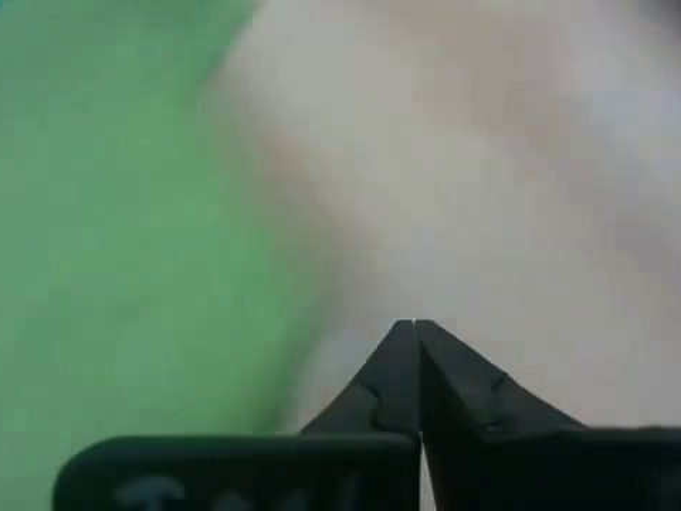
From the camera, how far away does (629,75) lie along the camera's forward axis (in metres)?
0.179

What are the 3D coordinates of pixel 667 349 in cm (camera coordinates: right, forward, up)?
(10.8, 14.4, -3.1)

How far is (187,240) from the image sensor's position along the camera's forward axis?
0.151 metres

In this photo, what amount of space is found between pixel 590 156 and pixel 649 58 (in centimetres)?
5.8

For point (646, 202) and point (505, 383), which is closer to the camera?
point (505, 383)

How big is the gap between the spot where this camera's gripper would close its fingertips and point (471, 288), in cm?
5.0

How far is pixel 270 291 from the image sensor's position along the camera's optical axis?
147mm

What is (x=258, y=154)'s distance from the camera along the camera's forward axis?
0.531 feet

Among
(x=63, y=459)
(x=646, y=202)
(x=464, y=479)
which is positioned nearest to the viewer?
(x=464, y=479)

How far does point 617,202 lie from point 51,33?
0.711 feet

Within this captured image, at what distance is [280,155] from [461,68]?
0.260 feet

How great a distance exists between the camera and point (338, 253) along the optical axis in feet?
0.495

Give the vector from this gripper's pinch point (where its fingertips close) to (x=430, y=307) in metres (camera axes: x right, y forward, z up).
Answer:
(0.012, 0.039, 0.002)

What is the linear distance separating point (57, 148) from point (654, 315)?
209 mm

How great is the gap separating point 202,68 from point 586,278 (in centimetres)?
15.6

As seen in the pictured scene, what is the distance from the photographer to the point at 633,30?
18.6cm

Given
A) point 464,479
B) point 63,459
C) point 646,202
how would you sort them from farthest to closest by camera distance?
1. point 646,202
2. point 63,459
3. point 464,479

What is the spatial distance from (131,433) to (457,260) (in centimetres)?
11.2

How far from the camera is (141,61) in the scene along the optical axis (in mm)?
172

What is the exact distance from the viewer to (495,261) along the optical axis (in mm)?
153

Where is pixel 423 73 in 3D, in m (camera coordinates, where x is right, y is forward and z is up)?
(0.032, 0.175, 0.070)

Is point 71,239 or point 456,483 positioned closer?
point 456,483

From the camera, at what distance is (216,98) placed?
0.168 m

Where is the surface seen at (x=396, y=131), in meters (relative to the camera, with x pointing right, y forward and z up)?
(0.020, 0.166, 0.045)

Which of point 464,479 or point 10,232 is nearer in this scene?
point 464,479

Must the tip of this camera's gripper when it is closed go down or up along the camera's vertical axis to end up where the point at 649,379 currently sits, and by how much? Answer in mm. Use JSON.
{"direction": "down", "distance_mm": 21}

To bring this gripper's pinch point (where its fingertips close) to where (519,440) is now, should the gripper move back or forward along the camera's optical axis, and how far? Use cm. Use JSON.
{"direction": "back", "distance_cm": 5.6}
